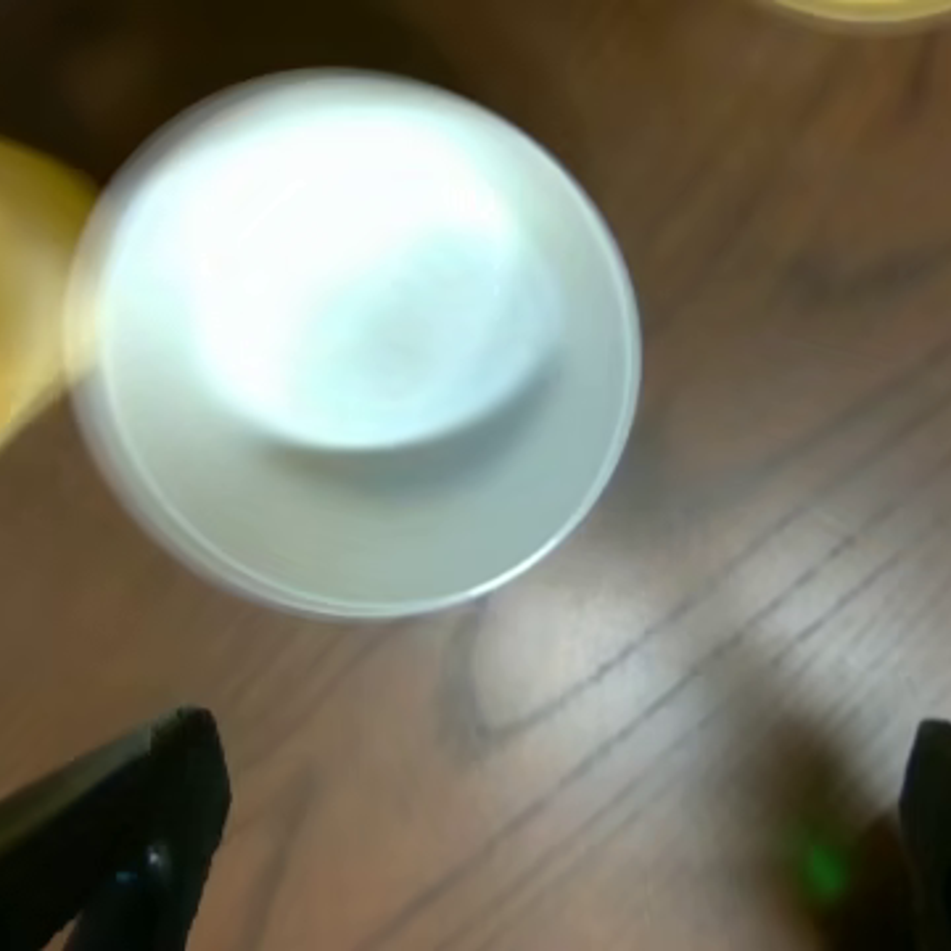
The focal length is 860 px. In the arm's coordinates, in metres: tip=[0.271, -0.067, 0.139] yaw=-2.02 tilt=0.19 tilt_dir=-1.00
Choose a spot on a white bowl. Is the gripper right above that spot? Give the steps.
White bowl: at (357, 302)
Spot straight below the gripper: (502, 456)
Offset right in the image ≈ -0.037 m
Offset up in the image ≈ 0.042 m
Image right, in the arm's axes = (cos(yaw), sin(yaw)) = (cos(-2.02), sin(-2.02)) = (-0.434, -0.901)
Image up, in the arm's axes = (-sin(yaw), cos(yaw)) = (0.901, -0.434)
Move = offset right × image right + offset up × image up = -0.037 × (-0.434, -0.901) + 0.042 × (0.901, -0.434) = (0.054, 0.015) m
New position = tip + move = (0.271, -0.067) + (0.054, 0.015) = (0.325, -0.052) m
Distance to move = √(0.054² + 0.015²) = 0.056 m
Lined up (within 0.02 m)? 0.056 ≥ 0.02, so no
